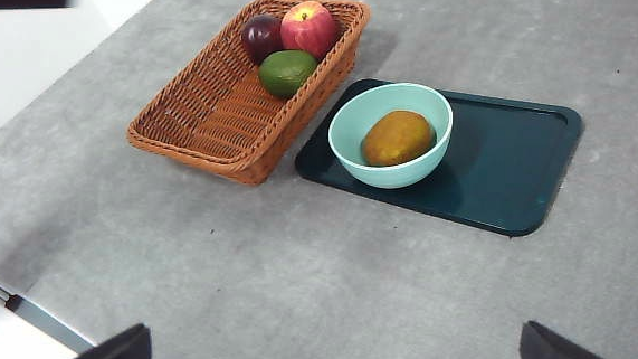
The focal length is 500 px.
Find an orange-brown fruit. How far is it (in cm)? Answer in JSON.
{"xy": [397, 139], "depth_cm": 48.2}
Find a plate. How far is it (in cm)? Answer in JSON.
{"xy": [505, 164], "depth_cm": 48.8}
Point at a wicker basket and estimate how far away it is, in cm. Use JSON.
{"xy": [210, 120], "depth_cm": 64.4}
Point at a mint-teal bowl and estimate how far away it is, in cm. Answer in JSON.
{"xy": [420, 170], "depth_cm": 44.9}
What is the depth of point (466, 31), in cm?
63.8
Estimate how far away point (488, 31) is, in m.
0.626
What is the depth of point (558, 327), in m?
0.385
